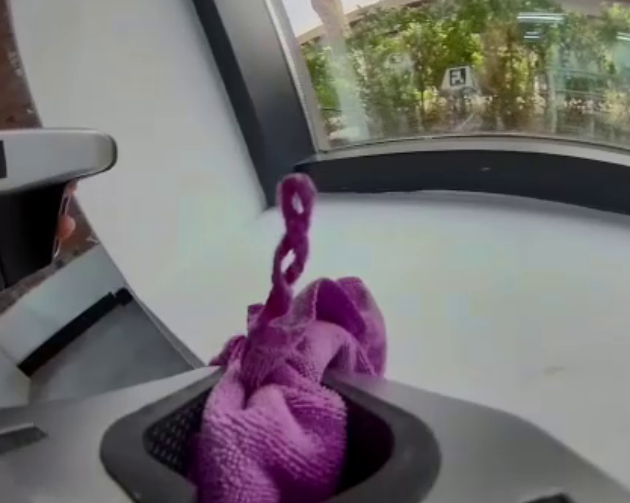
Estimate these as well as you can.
* **camera range to the surface at (103,88):** 15 centimeters
* **the surface at (321,348)–the surface at (216,417) distance:** 5 centimeters
* **measured depth of the surface at (345,399):** 8 centimeters
